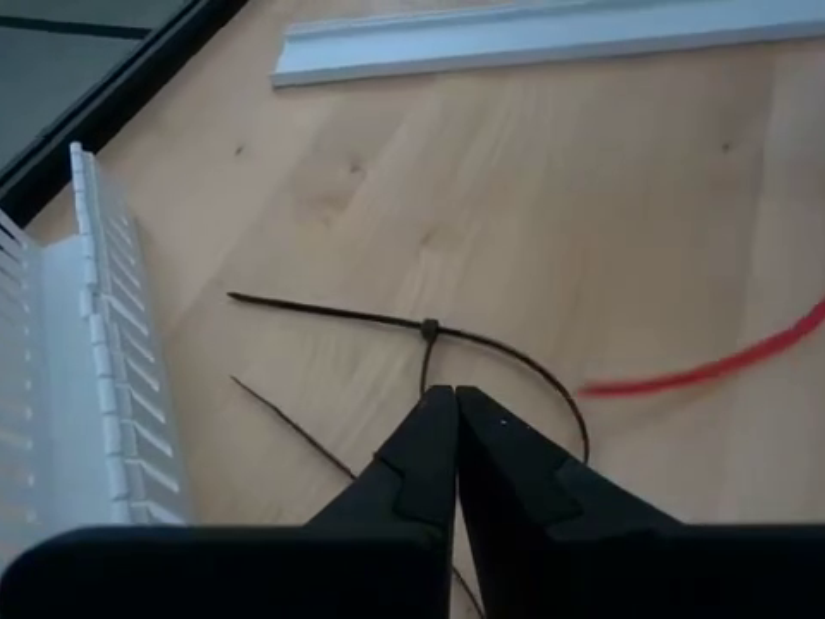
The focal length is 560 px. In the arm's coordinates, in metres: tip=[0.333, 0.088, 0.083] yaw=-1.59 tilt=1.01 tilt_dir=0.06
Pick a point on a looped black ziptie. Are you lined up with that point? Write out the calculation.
Looped black ziptie: pixel (430, 327)
Where the gripper would land if it went straight down: (474, 536)
Gap right in the image ≈ -0.011 m
Gap up in the image ≈ 0.078 m
Image right, in the arm's axes = (cos(yaw), sin(yaw)) = (cos(-1.59), sin(-1.59)) = (-0.019, -1.000)
Image up, in the arm's axes = (-sin(yaw), cos(yaw)) = (1.000, -0.019)
Move = gap right * image right + gap up * image up = -0.011 * (-0.019, -1.000) + 0.078 * (1.000, -0.019) = (0.078, 0.010) m
Goal = tip + move = (0.333, 0.088) + (0.078, 0.010) = (0.411, 0.098) m
Distance to move = sqrt(0.078^2 + 0.010^2) = 0.079 m
Lined up (within 0.02 m)? 0.079 >= 0.02, so no
